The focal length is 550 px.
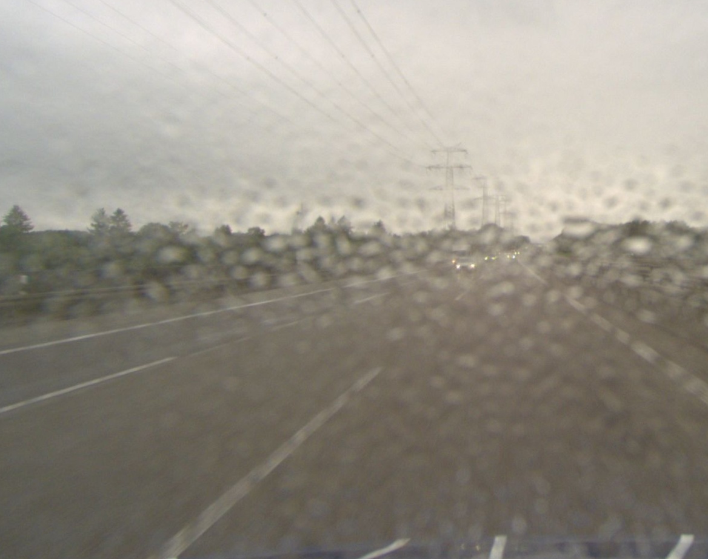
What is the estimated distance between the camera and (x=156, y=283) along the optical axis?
88.9ft

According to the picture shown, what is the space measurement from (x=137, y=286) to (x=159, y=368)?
16685mm

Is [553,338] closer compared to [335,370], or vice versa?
[335,370]

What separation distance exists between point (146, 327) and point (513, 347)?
10.9 m

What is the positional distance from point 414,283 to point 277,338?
2106 centimetres

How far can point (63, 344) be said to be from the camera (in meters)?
14.1

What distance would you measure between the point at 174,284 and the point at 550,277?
2100 centimetres

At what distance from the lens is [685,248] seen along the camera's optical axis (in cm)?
6941

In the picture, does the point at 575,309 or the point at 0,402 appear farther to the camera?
the point at 575,309

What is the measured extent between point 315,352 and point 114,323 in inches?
385

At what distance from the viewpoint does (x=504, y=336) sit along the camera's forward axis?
11.1 m

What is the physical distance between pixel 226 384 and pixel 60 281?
1589cm

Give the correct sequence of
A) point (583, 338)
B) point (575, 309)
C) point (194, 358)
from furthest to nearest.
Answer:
point (575, 309), point (194, 358), point (583, 338)

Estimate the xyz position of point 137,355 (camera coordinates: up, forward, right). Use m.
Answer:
(-1.38, 11.74, -3.73)

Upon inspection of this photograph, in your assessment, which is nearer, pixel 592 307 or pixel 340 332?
pixel 340 332

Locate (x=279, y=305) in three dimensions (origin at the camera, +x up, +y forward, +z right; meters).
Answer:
(-0.94, 22.21, -2.46)

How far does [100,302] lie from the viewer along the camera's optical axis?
78.7 feet

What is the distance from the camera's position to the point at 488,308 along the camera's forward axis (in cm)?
1675

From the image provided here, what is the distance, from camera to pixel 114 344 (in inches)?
537

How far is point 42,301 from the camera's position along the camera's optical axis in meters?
19.9

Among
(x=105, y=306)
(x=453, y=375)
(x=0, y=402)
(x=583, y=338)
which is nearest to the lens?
(x=453, y=375)

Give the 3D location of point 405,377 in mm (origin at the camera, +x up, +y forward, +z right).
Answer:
(-1371, 7877, 793)

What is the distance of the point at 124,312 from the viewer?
22.2 metres
